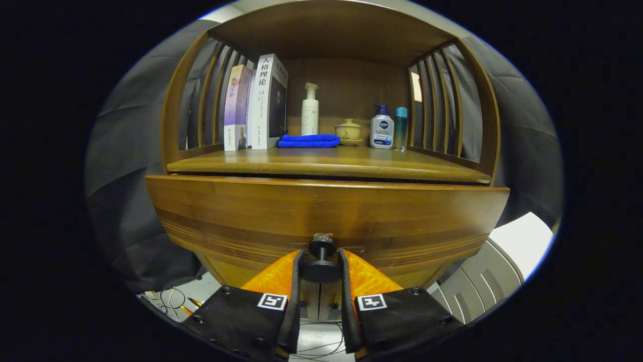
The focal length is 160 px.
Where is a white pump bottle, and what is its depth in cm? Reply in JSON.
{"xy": [310, 110], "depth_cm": 36.7}
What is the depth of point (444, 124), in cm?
27.4
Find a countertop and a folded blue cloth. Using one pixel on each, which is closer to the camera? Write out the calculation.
Countertop: at (326, 163), depth ~ 16.8 cm
Folded blue cloth: at (308, 141), depth ~ 34.5 cm
Compare the depths: 16.8 < 34.5
Answer: countertop
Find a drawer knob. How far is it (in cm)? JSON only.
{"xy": [320, 270], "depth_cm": 11.4}
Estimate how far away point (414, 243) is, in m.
0.168
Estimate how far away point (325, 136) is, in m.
0.349
